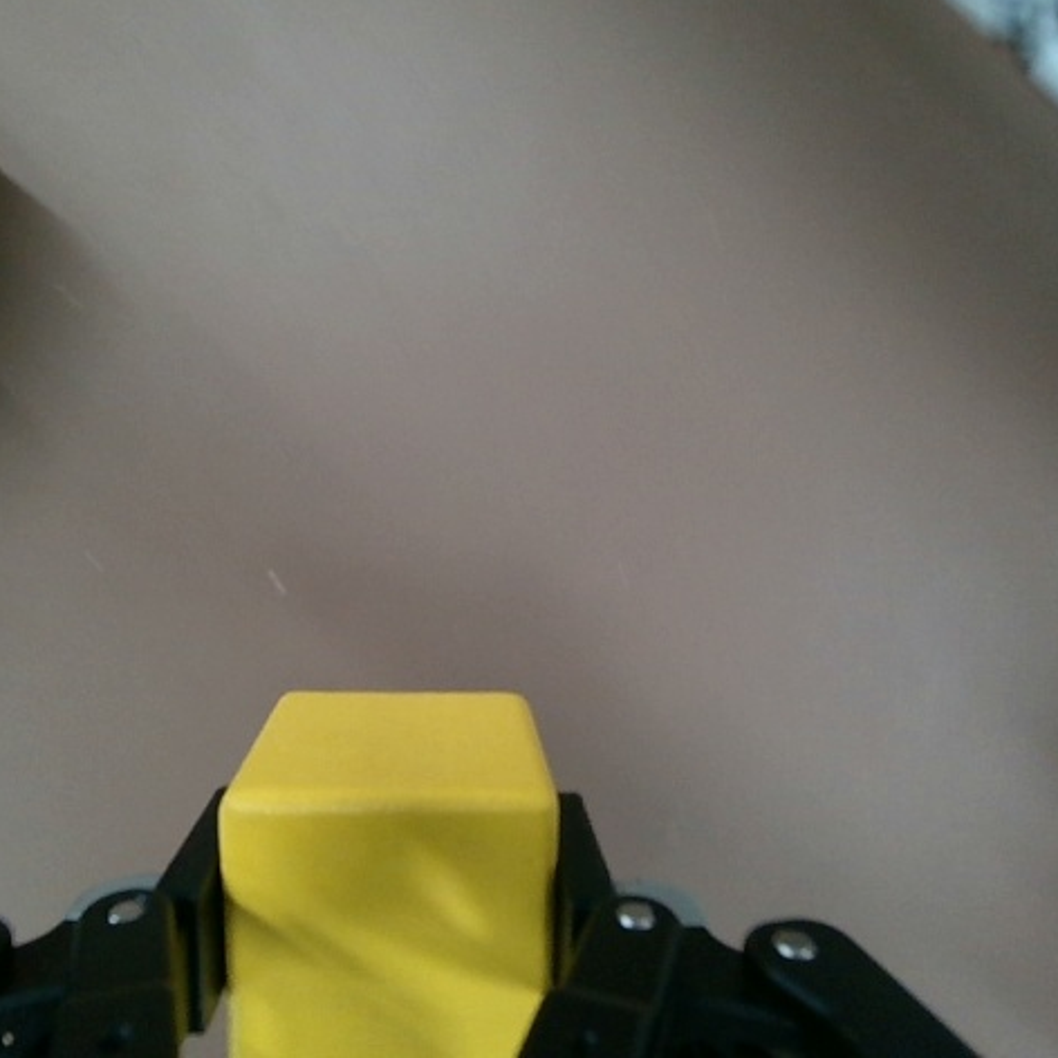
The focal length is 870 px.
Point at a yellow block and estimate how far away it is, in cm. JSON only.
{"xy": [384, 817], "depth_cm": 12.7}
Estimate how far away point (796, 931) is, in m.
0.11
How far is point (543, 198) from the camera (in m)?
0.45
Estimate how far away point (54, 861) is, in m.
0.51
